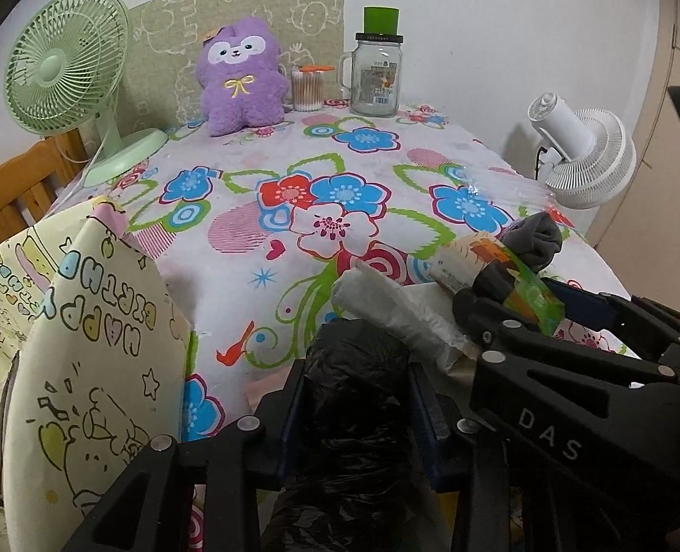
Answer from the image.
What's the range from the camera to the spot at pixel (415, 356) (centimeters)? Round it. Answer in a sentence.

The camera sees the spot at pixel (415, 356) at a depth of 12 centimeters.

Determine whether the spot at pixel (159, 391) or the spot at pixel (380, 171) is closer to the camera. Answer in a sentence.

In the comparison between the spot at pixel (159, 391) and the spot at pixel (380, 171), the closer to the camera is the spot at pixel (159, 391).

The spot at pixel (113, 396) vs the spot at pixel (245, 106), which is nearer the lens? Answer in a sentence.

Of the spot at pixel (113, 396) and the spot at pixel (245, 106), the shallower in depth is the spot at pixel (113, 396).

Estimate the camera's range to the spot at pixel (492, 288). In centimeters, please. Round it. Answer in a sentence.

In camera coordinates, the spot at pixel (492, 288) has a depth of 13 centimeters.

